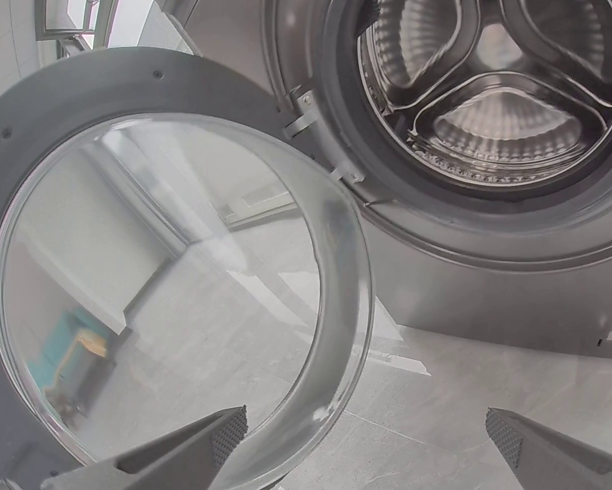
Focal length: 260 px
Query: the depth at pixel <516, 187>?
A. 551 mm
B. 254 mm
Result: B. 254 mm
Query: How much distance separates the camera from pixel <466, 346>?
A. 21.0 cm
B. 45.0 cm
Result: B. 45.0 cm
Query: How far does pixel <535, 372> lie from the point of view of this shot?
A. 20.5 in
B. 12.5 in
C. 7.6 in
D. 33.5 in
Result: B. 12.5 in
